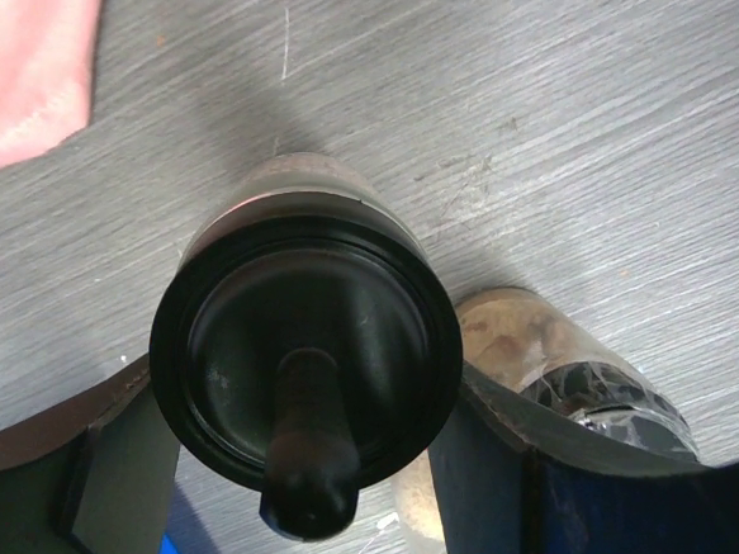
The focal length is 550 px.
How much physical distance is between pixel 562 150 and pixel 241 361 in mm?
200

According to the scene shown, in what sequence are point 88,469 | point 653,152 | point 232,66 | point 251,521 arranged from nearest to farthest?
point 88,469
point 232,66
point 653,152
point 251,521

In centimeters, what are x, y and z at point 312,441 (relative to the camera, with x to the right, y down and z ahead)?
(-0.8, 2.3, 7.7)

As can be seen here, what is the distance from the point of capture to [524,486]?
3.02 inches

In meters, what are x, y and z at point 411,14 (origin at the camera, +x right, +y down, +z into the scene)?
(0.017, -0.109, 0.232)

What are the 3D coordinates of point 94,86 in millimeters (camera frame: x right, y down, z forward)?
(-120, -83, 229)

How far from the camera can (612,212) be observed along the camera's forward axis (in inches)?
10.28

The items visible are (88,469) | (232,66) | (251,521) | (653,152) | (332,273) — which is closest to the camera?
(88,469)

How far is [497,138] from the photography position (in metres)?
0.249

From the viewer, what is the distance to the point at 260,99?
0.236 m

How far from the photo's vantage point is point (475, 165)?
0.251 metres

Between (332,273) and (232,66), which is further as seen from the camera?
(232,66)

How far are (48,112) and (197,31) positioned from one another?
0.234ft

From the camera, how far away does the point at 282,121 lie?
0.785ft

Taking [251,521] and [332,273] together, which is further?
[251,521]

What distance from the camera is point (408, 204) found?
0.253 m

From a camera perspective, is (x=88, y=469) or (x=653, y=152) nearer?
(x=88, y=469)

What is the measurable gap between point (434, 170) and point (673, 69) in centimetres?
10.8

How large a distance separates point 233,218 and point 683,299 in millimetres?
243

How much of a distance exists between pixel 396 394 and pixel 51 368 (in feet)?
0.747

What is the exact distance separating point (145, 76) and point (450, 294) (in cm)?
16.9

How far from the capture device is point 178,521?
0.289m

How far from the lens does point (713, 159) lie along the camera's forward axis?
25.8cm
